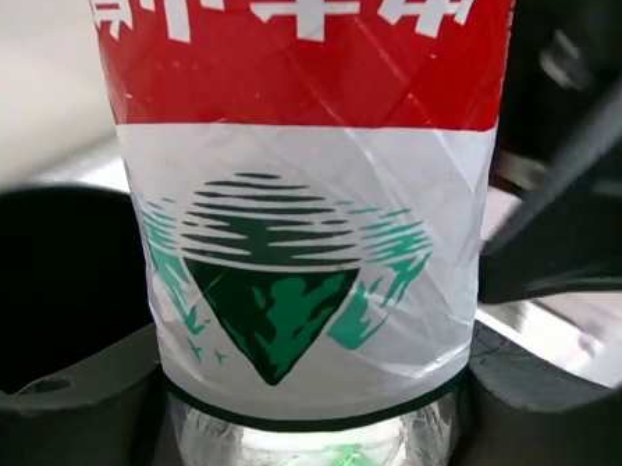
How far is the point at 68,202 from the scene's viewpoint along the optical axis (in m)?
0.441

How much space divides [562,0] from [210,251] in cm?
16.5

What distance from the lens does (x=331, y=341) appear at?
0.227 ft

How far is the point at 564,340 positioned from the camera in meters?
0.853

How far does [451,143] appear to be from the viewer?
64mm

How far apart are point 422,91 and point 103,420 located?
5.1 cm

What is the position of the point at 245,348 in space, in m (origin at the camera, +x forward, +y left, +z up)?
(0.071, 0.008, -0.015)

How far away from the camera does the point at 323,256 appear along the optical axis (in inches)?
2.55

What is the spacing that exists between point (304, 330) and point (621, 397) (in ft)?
0.127

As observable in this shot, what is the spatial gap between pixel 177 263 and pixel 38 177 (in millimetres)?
855

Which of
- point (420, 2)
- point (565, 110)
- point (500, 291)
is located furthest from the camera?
point (565, 110)

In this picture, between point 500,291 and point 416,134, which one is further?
point 500,291

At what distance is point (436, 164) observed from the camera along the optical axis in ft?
0.210

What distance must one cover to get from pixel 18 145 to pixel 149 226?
2.618 feet

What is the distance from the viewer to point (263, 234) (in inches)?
2.53

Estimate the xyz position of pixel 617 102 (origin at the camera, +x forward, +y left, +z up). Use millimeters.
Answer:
(116, -68, 29)

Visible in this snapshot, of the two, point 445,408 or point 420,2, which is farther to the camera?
point 445,408

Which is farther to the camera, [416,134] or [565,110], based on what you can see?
[565,110]

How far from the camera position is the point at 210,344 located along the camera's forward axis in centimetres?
7.3

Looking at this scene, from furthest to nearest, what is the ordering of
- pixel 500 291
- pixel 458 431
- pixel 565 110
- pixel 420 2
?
pixel 565 110
pixel 500 291
pixel 458 431
pixel 420 2

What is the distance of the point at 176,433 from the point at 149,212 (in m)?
0.036

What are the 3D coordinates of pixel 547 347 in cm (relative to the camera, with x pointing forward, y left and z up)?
(83.4, -37.2, -17.9)

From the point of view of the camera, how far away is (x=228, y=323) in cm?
7.0
